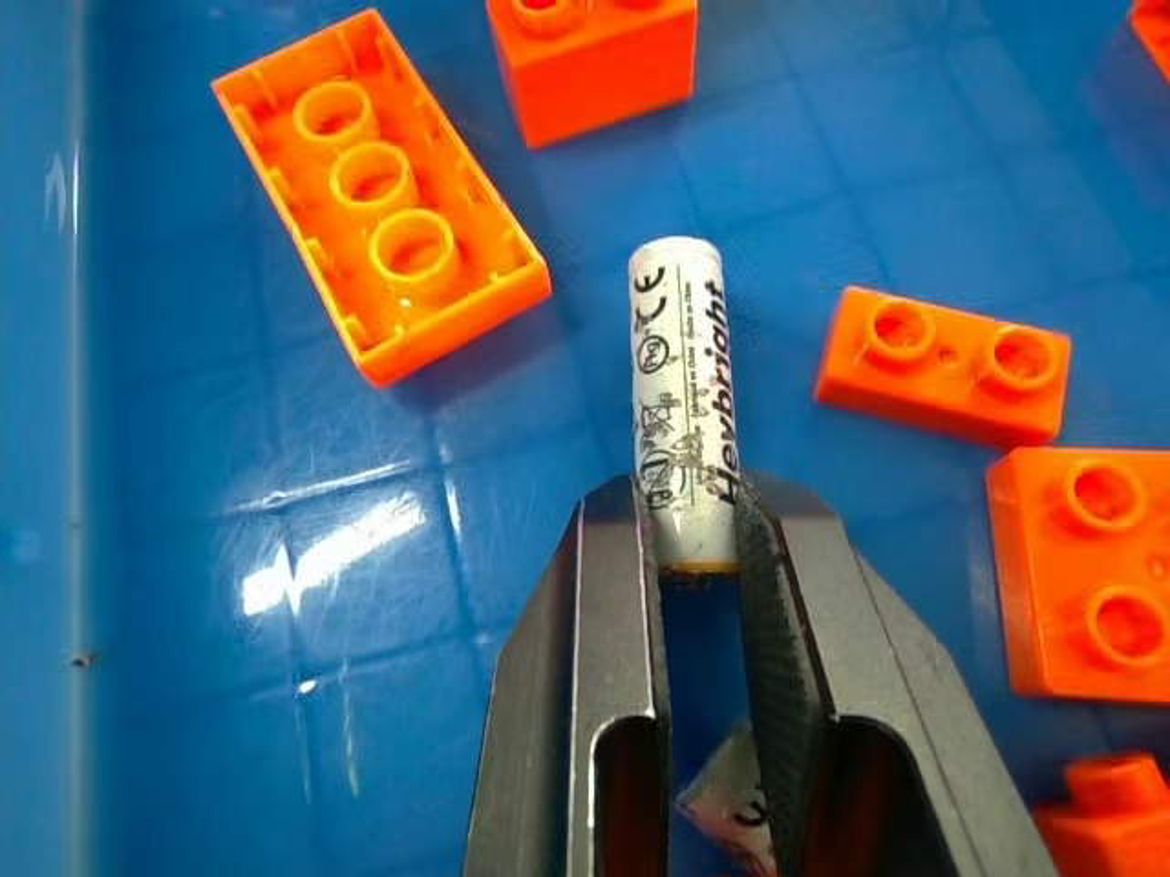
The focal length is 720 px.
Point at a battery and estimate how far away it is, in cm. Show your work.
Position in the image: (679, 408)
Endpoints: (633, 407), (733, 404)
Span in the image = sqrt((733 - 633)^2 + (407 - 404)^2) = 100 px
Real span ≈ 1.5 cm
Depth = focal length * real span / span in the image = 720 * 1.5 / 100 = 10.8 cm
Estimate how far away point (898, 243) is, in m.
0.128
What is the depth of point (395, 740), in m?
0.105
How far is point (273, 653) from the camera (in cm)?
11.1
